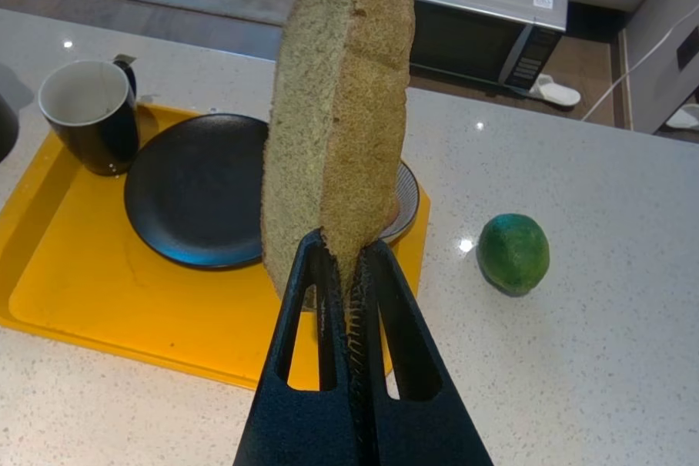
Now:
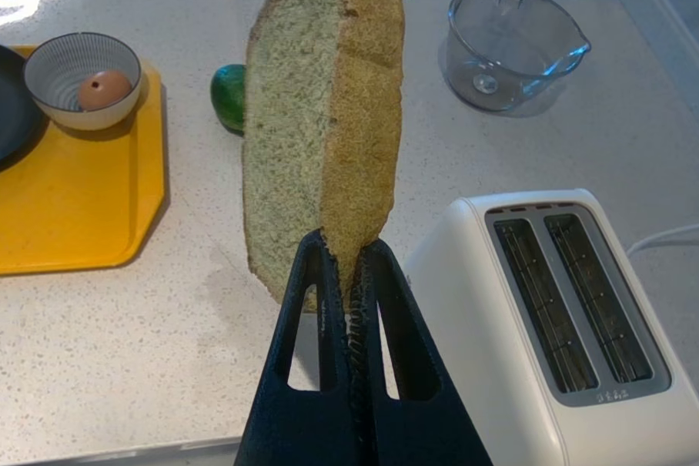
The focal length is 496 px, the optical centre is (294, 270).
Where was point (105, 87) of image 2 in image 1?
hidden
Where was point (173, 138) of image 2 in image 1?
[425, 272]
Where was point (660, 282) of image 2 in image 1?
out of view
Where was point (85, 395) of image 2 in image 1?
out of view
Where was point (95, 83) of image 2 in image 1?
hidden
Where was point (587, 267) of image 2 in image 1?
out of view
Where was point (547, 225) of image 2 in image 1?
out of view
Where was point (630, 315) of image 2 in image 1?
out of view
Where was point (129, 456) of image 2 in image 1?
out of view
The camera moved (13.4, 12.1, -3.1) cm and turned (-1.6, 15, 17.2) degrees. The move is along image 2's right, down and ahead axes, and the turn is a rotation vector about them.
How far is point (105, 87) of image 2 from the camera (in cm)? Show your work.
Match in image 1: hidden, so can't triangulate
Estimated depth ~ 53.5 cm
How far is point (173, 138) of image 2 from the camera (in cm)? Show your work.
Match in image 1: (425, 272)
Lens distortion: small
With the camera's turn undone = (425, 272) rotated by (1.6, -15, -17.2) degrees = (287, 240)
Parallax in x = 287 - 173 = 114 px
Pixels from centre = 287 - 294 = -7 px
Depth = (focal length * move right - pixels from centre * move ahead) / parallax = (496 * 13.4 - (-7) * (-3.1)) / 114 = (6646.4 - 21.7) / 114 = 6624.7 / 114 = 58.1 cm
